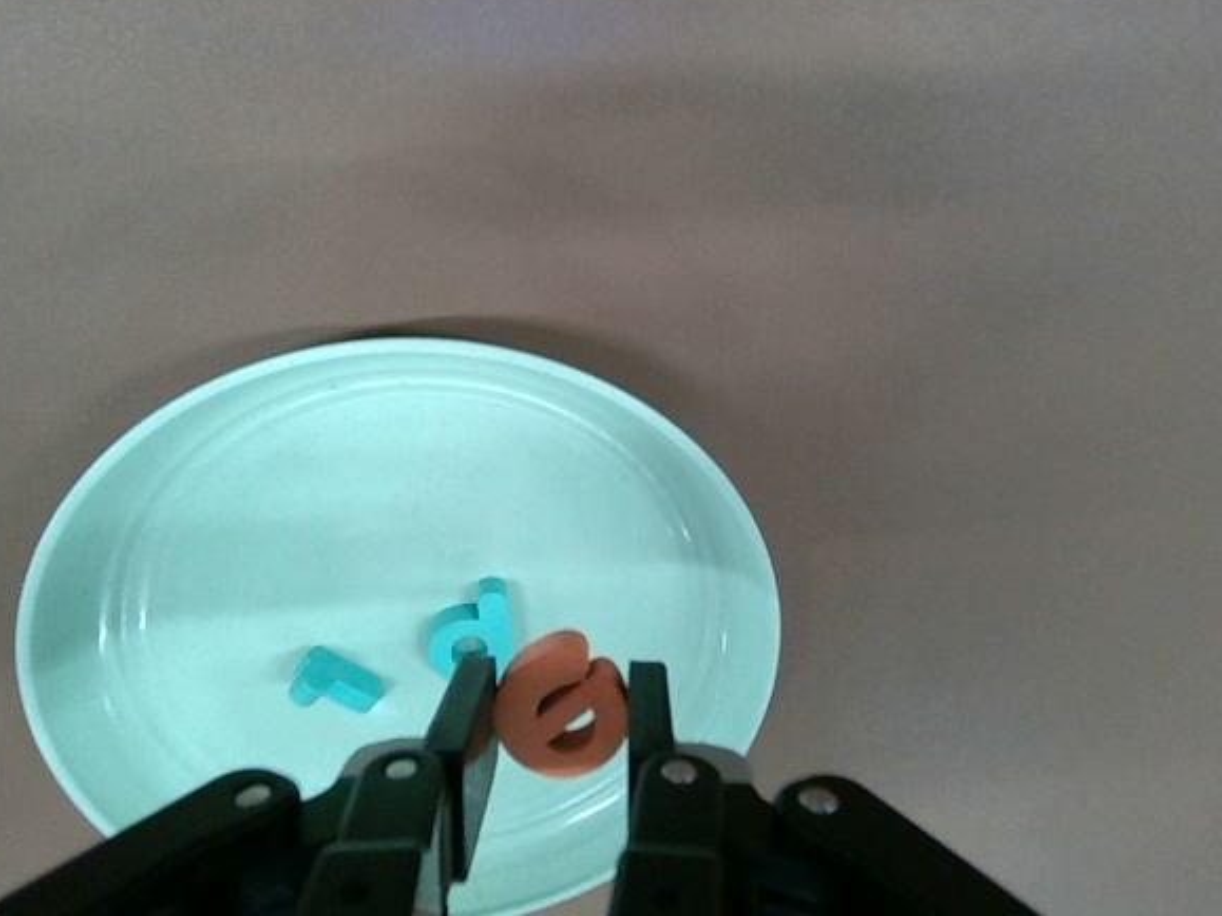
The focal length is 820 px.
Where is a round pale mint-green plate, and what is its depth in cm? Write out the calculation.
Pixel: (330, 494)
Edges: (20, 615), (753, 519)
Span in the image = √((753 − 20)² + (615 − 519)²) = 739 px
Physical span ≈ 18.0 cm
Distance from the camera = focal length × physical span / span in the image = 820 × 18.0 / 739 = 20.0 cm
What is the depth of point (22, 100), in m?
0.177
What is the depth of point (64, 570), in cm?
19.4
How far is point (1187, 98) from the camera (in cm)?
21.4
